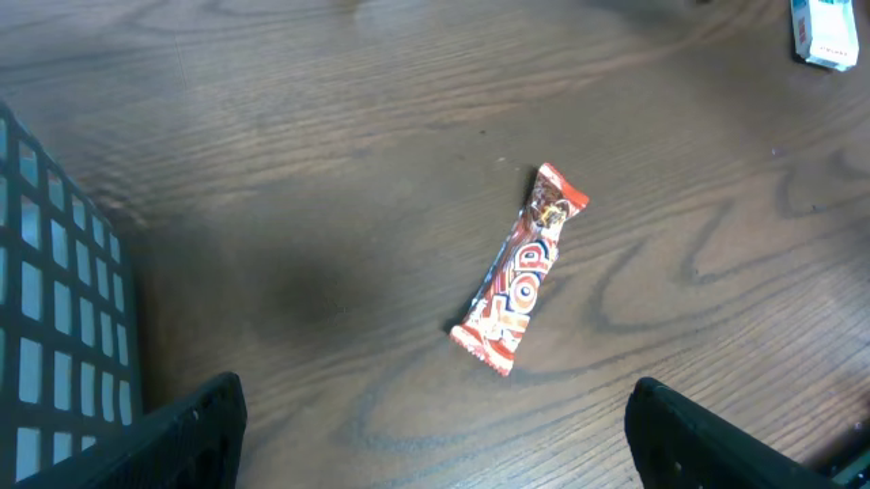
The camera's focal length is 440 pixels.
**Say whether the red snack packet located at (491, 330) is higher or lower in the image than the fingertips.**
Higher

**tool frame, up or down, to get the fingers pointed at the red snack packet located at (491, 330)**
Down

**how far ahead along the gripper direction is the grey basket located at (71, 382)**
About 0.083 m

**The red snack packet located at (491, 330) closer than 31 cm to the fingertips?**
Yes

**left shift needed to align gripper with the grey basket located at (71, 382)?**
Yes

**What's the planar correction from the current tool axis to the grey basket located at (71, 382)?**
0.170 m to the left and 0.074 m down

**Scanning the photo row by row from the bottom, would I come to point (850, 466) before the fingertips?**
Yes

